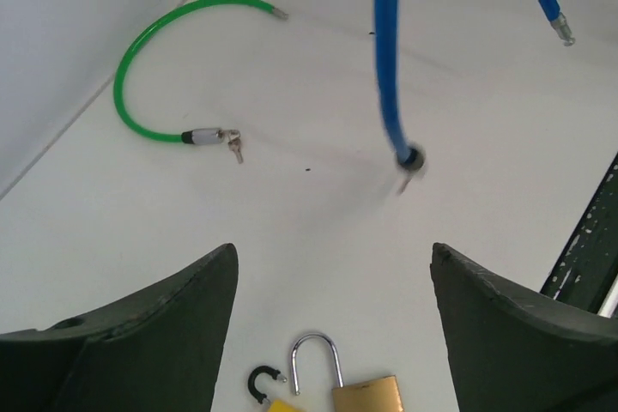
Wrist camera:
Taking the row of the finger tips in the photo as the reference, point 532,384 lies below it.
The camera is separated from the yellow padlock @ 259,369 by 40cm.
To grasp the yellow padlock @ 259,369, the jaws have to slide left.
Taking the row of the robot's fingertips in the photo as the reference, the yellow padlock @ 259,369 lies below it.
